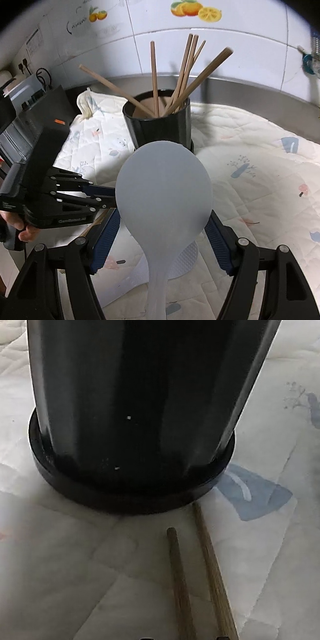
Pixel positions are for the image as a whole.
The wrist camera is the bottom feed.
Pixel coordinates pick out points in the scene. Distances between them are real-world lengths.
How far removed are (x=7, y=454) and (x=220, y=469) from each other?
11.5cm

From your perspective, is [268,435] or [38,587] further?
[268,435]

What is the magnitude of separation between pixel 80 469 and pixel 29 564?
0.154ft

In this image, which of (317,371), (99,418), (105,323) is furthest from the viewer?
(317,371)

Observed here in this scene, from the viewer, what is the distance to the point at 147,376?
10.5 centimetres

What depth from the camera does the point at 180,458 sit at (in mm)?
142

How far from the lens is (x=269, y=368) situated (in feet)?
0.887

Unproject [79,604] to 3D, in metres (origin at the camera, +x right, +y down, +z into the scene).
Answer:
(-0.034, 0.049, 0.125)

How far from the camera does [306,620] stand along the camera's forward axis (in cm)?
13.2

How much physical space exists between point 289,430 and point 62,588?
17.9 cm

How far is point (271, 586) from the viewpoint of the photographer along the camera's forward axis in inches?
5.58

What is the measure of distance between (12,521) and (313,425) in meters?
0.211

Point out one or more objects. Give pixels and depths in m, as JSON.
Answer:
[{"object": "black tapered plastic utensil pot", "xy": [143, 365], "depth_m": 0.102}]

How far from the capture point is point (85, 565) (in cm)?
13.7

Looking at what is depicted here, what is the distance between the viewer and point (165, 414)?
11.9 centimetres

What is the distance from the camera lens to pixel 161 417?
0.119m

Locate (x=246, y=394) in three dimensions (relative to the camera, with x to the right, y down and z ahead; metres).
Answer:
(0.037, -0.039, 0.138)

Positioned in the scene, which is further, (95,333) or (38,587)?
(38,587)
